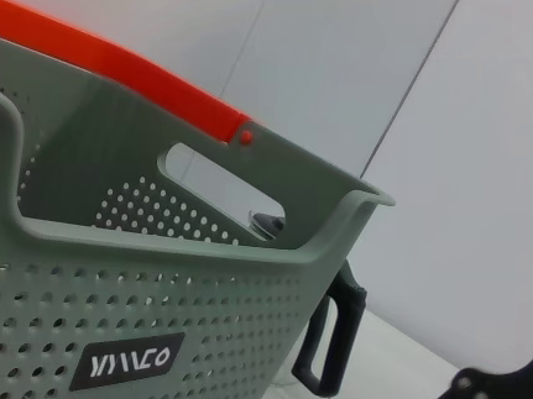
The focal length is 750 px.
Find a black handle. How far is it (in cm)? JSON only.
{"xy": [345, 292], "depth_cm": 57.1}
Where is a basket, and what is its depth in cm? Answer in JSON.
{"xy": [27, 369], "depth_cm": 26.5}
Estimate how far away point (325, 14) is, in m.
0.730
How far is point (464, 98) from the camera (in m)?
0.926
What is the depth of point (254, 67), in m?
0.691
